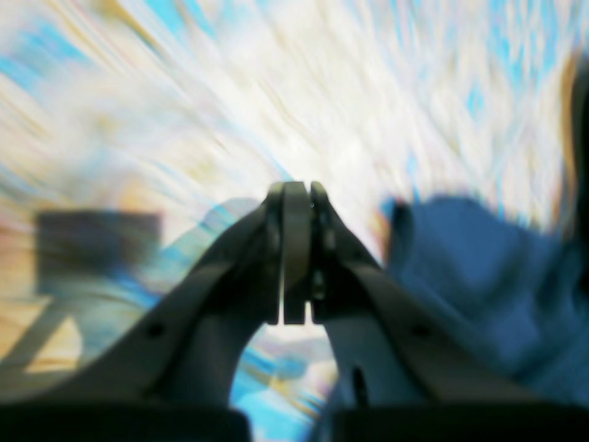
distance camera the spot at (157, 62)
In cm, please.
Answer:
14.1
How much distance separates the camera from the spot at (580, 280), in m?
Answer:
0.267
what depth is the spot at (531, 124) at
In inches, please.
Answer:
10.1
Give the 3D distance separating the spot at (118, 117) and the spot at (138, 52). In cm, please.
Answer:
2.9
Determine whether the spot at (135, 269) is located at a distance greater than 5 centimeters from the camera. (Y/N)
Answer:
Y
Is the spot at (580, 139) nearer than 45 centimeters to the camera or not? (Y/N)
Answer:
Y
